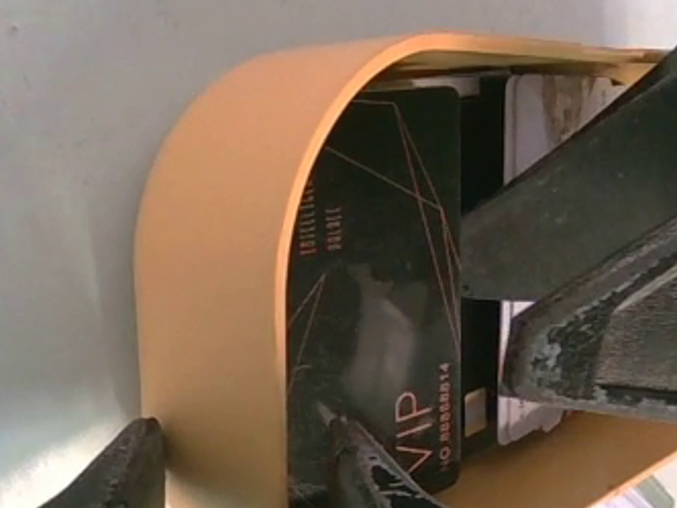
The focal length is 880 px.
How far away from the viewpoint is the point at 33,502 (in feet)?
0.466

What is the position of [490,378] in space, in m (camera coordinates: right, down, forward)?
(0.034, 0.029, 0.204)

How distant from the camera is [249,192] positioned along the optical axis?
4.98 inches

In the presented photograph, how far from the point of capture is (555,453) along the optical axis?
0.214 metres

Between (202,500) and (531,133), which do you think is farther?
(531,133)

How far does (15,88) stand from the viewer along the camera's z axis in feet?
0.439

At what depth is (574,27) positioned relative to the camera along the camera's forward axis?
256 mm

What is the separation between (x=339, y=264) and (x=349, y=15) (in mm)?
57

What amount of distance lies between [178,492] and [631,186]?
11.2cm

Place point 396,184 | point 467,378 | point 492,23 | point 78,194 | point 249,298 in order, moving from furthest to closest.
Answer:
point 492,23 > point 467,378 > point 396,184 > point 78,194 > point 249,298

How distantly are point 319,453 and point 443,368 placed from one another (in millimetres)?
36

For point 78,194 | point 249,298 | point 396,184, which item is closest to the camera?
point 249,298

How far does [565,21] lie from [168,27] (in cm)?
13.6

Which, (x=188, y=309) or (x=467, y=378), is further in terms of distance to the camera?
(x=467, y=378)

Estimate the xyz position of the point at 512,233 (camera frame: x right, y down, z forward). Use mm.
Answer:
(36, -4, 190)

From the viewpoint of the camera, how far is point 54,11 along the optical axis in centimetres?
13.8

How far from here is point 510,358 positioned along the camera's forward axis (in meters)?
0.134

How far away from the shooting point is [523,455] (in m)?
0.211

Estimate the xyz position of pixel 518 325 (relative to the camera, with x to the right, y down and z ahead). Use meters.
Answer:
(0.027, 0.011, 0.134)

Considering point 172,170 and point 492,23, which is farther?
point 492,23

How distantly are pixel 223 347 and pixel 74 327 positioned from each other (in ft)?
0.107

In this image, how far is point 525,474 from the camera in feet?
0.670

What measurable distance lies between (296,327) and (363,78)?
4.9 centimetres
